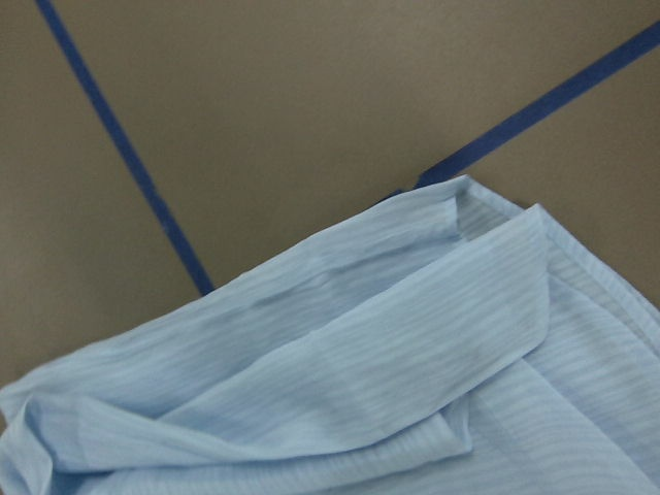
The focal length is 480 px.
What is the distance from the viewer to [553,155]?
230 mm

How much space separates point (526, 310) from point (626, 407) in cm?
6.2

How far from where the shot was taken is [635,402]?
0.22m

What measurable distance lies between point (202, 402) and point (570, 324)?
0.20 m

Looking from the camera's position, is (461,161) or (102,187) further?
(102,187)

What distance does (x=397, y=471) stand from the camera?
0.24m

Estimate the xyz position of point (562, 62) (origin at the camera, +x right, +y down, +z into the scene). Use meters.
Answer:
(0.112, -0.089, 0.230)

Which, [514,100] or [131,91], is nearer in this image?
[514,100]

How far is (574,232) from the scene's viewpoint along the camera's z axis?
228mm

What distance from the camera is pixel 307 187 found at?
0.856ft

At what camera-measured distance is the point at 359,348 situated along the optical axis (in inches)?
9.57

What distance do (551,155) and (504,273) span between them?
0.203ft

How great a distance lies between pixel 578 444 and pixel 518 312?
6.5 cm

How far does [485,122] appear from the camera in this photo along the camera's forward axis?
0.782 feet

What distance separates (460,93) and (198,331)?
0.618 feet

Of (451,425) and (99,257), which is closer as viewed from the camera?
(451,425)

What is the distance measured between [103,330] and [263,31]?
0.20 meters

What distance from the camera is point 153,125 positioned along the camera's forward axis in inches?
11.26

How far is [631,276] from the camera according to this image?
222mm

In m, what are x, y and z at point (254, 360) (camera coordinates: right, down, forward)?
(-0.042, 0.062, 0.258)

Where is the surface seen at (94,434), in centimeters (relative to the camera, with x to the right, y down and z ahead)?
(-13.3, 10.6, 26.8)
